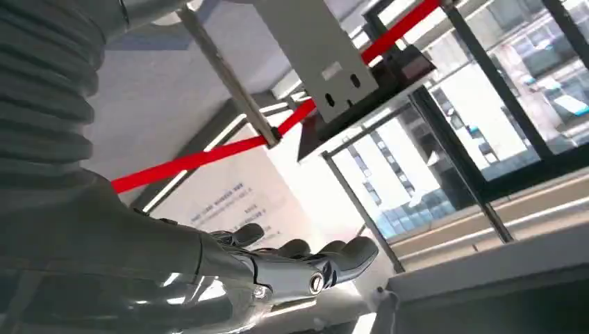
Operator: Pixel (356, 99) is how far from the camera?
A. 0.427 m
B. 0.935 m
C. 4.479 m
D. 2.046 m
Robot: B
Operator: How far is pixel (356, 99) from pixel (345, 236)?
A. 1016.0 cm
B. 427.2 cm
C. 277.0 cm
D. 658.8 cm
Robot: C
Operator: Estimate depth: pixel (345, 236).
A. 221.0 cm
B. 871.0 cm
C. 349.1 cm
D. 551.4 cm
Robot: C
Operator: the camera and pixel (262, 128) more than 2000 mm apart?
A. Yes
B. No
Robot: B
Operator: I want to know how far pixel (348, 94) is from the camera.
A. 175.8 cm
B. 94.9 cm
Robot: B
